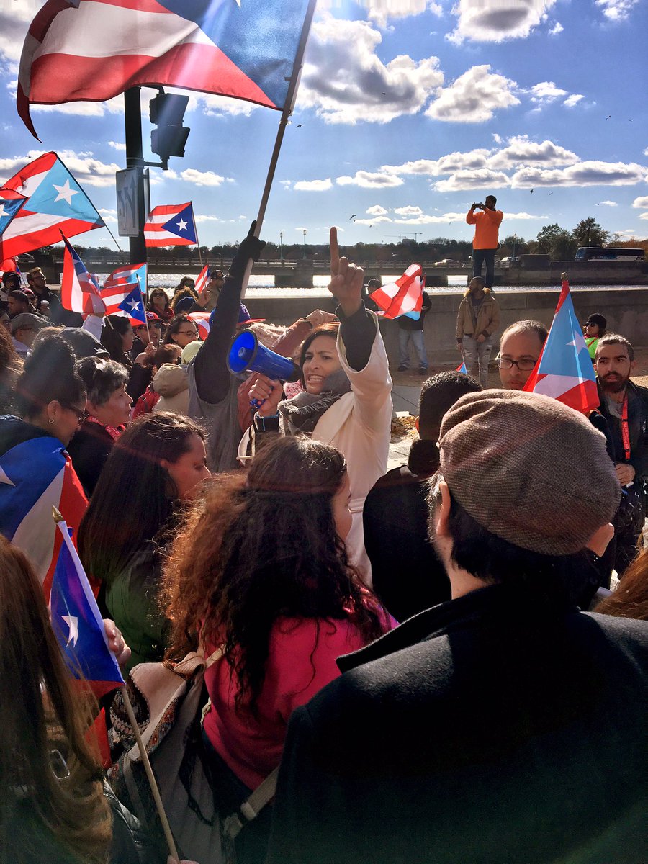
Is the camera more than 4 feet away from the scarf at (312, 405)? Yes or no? Yes.
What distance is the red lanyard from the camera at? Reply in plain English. About 11.9 feet.
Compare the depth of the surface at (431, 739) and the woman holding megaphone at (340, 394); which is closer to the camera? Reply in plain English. The surface at (431, 739) is the nearer one.
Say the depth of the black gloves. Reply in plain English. Depth: 10.0 feet.
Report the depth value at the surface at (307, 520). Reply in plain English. 7.0 feet or so.
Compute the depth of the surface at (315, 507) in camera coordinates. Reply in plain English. 7.1 feet.
